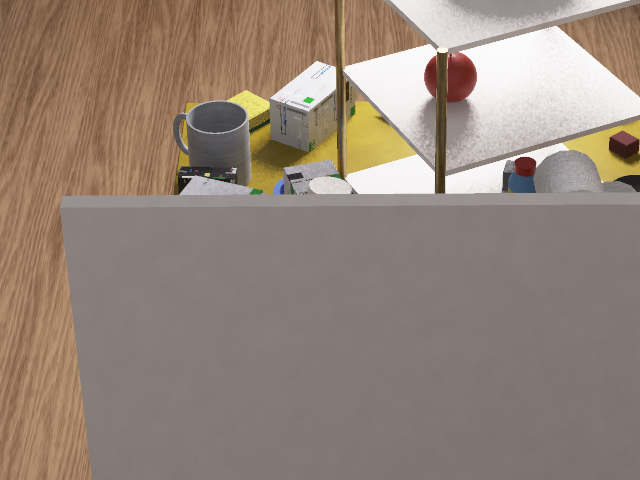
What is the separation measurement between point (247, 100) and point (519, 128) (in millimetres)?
533

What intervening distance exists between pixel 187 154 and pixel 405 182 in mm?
320

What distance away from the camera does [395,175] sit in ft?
9.43

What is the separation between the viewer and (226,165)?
9.292ft

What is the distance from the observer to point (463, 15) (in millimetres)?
2519

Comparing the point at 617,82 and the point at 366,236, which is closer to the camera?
the point at 366,236

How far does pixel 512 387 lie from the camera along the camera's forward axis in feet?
6.63

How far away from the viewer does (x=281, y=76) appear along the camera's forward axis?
174.91 inches

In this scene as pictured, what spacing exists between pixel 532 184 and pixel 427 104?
0.602 feet

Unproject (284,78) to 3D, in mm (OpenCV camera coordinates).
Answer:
(-79, -358, 4436)

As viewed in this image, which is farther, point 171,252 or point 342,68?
point 342,68

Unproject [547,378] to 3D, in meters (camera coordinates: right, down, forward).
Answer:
(0.229, 0.139, 2.012)

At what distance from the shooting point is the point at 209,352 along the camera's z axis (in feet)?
6.57

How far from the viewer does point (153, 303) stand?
77.41 inches

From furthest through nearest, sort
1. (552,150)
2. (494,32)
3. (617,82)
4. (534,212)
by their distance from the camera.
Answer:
(552,150), (617,82), (494,32), (534,212)

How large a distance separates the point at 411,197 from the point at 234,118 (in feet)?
3.30

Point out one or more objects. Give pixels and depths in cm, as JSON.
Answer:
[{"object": "box", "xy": [308, 108], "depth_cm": 290.7}]

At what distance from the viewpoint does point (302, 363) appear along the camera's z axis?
6.585 feet
